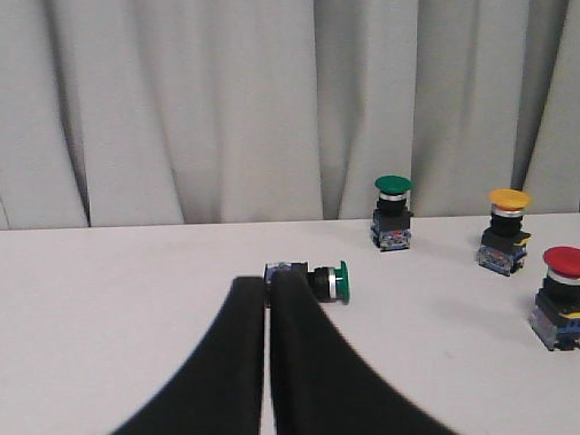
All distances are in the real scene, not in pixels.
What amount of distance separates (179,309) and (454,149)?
355 mm

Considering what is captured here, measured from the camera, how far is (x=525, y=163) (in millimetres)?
681

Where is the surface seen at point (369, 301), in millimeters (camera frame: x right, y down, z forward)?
(74, 78, 536)

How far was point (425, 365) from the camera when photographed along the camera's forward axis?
1.493ft

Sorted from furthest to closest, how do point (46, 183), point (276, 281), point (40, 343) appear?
point (46, 183) > point (40, 343) > point (276, 281)

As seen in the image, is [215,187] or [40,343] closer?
[40,343]

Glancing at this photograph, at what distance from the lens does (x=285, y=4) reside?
1.846ft

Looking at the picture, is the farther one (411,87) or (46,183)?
(46,183)

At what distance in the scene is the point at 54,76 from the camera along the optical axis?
1.979 ft

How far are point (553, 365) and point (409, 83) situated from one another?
12.31 inches

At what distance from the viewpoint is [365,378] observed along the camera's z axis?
0.256 ft

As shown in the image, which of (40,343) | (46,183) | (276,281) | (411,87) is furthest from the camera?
(46,183)

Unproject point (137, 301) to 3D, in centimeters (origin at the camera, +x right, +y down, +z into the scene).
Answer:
(-14.8, 8.1, 55.3)

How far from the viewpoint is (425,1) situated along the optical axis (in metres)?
0.591

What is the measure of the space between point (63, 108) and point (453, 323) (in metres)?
0.466

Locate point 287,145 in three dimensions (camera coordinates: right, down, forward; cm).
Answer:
(-0.3, -8.3, 64.2)

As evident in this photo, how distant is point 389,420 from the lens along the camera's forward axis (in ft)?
0.225

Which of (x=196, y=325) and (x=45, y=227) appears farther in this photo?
(x=45, y=227)

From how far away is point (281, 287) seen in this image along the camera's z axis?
0.111 m

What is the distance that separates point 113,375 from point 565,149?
53.8cm

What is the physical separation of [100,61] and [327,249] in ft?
1.040

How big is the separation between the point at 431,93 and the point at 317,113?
5.15 inches

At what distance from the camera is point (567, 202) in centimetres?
69.5
